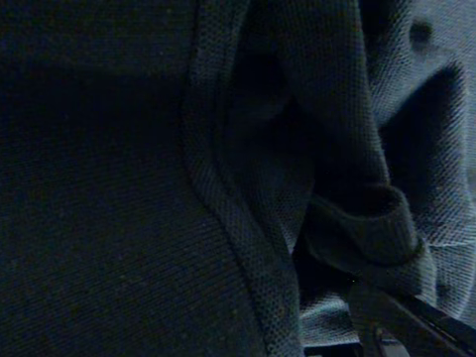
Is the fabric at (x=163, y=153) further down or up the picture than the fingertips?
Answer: up
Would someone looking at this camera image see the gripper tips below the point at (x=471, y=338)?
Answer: no
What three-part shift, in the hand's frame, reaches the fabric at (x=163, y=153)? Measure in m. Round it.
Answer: left 0.01; up 0.05; back 0.00
